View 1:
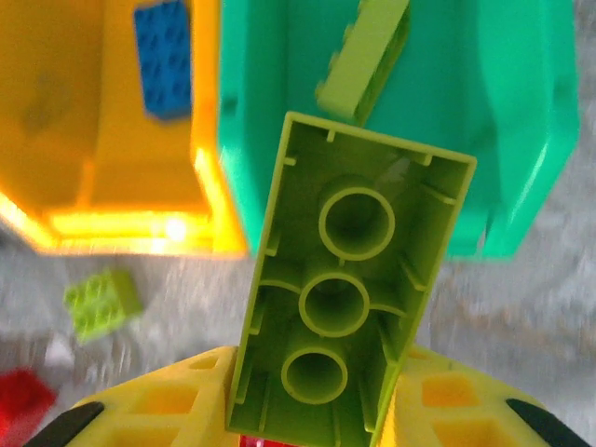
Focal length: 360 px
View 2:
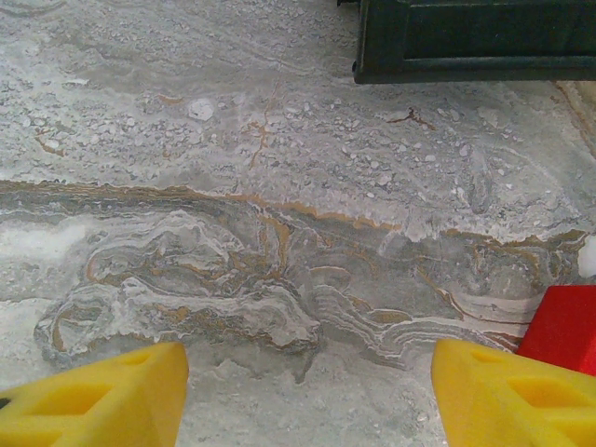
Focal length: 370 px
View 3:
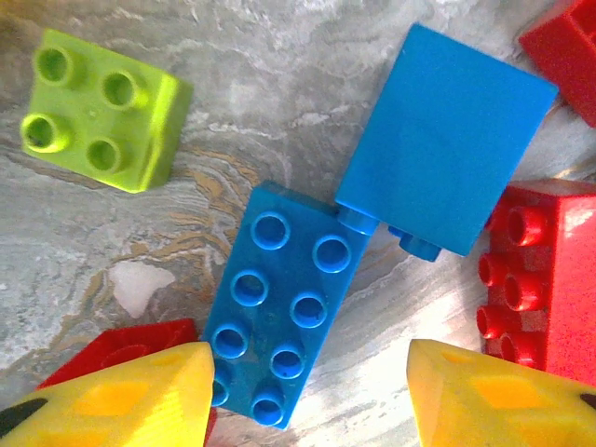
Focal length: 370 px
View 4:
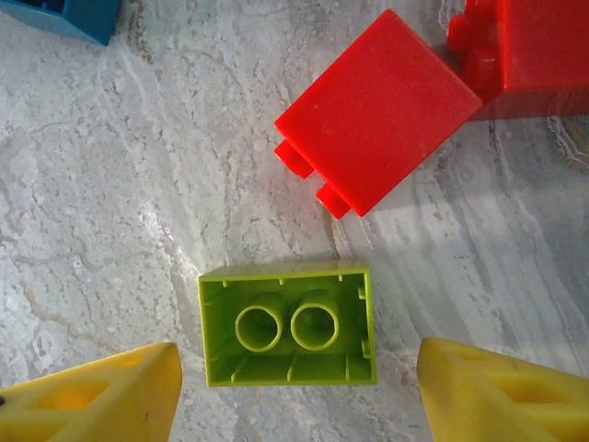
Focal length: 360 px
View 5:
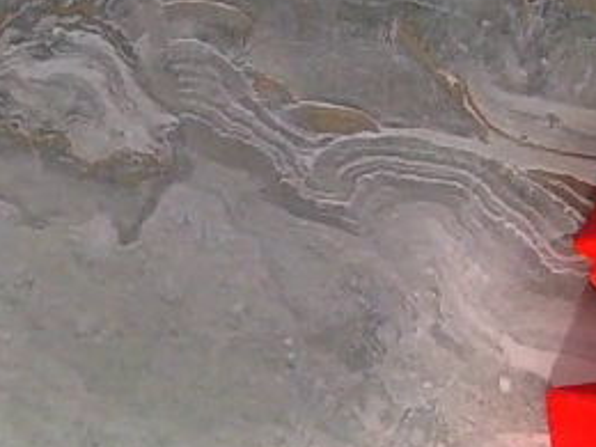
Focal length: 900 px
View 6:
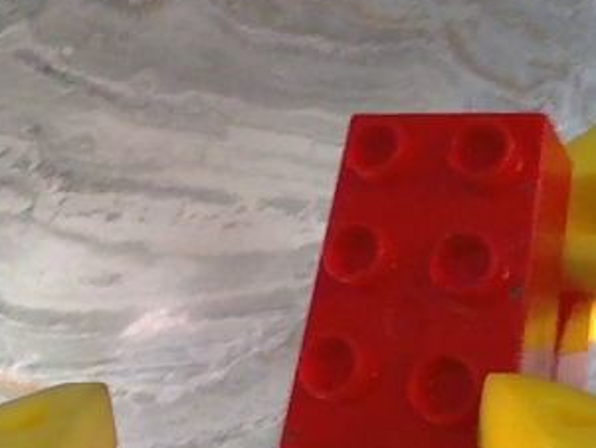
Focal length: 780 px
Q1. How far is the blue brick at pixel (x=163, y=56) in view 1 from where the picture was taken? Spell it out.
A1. twenty centimetres

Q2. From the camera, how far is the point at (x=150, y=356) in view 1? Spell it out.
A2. twenty-two centimetres

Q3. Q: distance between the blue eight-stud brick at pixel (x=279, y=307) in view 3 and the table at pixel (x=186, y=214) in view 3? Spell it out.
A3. four centimetres

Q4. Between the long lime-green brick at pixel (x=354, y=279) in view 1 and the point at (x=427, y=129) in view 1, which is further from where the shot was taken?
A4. the point at (x=427, y=129) in view 1

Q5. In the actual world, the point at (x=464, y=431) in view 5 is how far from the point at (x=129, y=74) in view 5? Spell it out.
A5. nine centimetres

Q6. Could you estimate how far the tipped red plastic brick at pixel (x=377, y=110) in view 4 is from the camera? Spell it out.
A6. eight centimetres

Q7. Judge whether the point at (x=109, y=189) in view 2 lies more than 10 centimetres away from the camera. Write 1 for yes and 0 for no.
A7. 1

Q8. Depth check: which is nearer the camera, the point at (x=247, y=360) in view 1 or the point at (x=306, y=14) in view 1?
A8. the point at (x=247, y=360) in view 1

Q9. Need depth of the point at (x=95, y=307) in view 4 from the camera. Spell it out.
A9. thirteen centimetres

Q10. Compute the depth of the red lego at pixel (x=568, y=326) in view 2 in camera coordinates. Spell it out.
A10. thirteen centimetres

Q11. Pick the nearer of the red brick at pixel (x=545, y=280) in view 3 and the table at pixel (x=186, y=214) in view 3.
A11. the red brick

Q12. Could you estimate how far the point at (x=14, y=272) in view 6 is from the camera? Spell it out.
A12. fourteen centimetres

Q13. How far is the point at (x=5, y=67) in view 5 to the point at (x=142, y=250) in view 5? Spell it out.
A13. four centimetres

